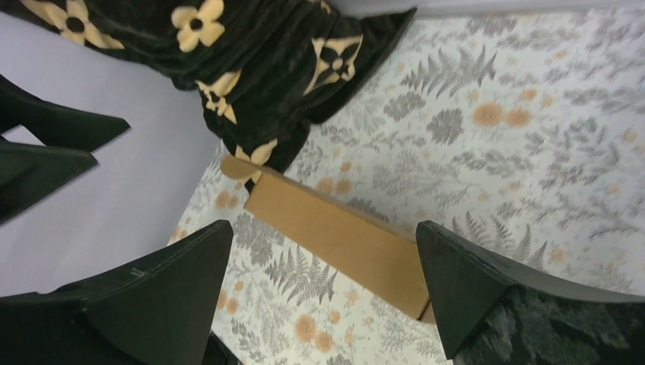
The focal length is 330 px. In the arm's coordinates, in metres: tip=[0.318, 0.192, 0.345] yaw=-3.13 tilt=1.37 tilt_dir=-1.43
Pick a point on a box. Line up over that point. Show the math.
Box: pixel (361, 245)
Where the gripper would land: (475, 302)
Error right in the image ≈ -0.061 m
Error up in the image ≈ 0.038 m
Image right, in the arm's axes = (cos(yaw), sin(yaw)) = (cos(-3.13), sin(-3.13)) = (-1.000, -0.012)
Image up, in the arm's axes = (-sin(yaw), cos(yaw)) = (0.012, -1.000)
Move = error right × image right + error up × image up = -0.061 × (-1.000, -0.012) + 0.038 × (0.012, -1.000) = (0.061, -0.037) m
Goal = tip + move = (0.318, 0.192) + (0.061, -0.037) = (0.379, 0.155) m
Distance to move = √(0.061² + (-0.037)²) = 0.071 m
Lined up already (within 0.02 m)? 0.071 ≥ 0.02, so no
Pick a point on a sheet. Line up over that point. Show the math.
Sheet: pixel (484, 141)
Where the gripper would land: (475, 302)
Error right in the image ≈ 0.055 m
Error up in the image ≈ 0.215 m
Image right, in the arm's axes = (cos(yaw), sin(yaw)) = (cos(-3.13), sin(-3.13)) = (-1.000, -0.012)
Image up, in the arm's axes = (-sin(yaw), cos(yaw)) = (0.012, -1.000)
Move = error right × image right + error up × image up = 0.055 × (-1.000, -0.012) + 0.215 × (0.012, -1.000) = (-0.052, -0.216) m
Goal = tip + move = (0.318, 0.192) + (-0.052, -0.216) = (0.266, -0.024) m
Distance to move = √((-0.052)² + (-0.216)²) = 0.222 m
Lined up already (within 0.02 m)? 0.222 ≥ 0.02, so no
